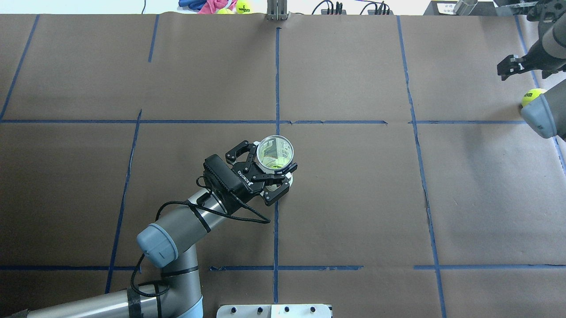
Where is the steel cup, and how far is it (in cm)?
(462, 7), 107.7 cm
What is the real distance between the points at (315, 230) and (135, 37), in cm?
82.9
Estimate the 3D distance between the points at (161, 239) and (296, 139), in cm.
47.1
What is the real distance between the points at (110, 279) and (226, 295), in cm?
27.9
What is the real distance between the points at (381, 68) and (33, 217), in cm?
105.8
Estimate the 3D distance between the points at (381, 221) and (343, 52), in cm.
53.9
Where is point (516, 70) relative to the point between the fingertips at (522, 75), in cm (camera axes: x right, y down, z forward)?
-5.5, 0.1, -5.4
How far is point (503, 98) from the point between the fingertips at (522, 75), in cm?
14.0
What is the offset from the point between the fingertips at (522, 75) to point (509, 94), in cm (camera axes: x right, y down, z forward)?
6.5, 2.0, 13.5
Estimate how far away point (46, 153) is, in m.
0.857
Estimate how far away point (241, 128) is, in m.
0.891
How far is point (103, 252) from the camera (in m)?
0.762
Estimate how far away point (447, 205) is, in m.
0.812
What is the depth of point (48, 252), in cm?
76.2
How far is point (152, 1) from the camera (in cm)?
119.5
